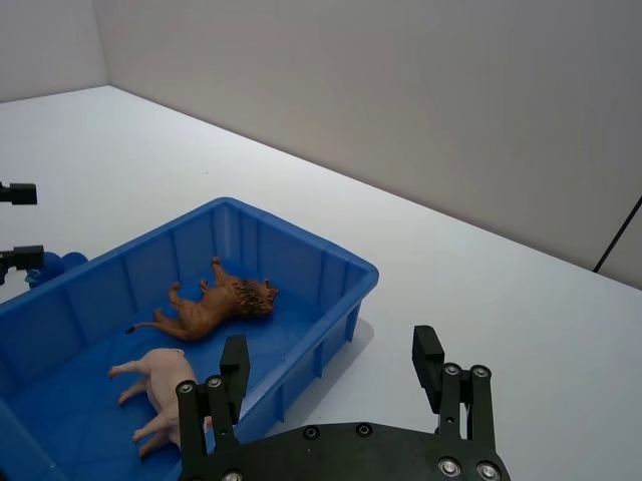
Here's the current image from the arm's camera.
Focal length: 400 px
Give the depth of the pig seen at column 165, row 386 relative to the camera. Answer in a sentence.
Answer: The depth of the pig seen at column 165, row 386 is 0.263m.
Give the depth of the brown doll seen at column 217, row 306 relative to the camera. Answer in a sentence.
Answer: The depth of the brown doll seen at column 217, row 306 is 0.332m.
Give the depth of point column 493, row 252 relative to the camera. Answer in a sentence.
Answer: The depth of point column 493, row 252 is 0.479m.
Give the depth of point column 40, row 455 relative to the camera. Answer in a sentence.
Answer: The depth of point column 40, row 455 is 0.187m.
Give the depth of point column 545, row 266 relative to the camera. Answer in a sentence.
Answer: The depth of point column 545, row 266 is 0.465m.
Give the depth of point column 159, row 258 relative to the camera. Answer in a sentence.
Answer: The depth of point column 159, row 258 is 0.342m.
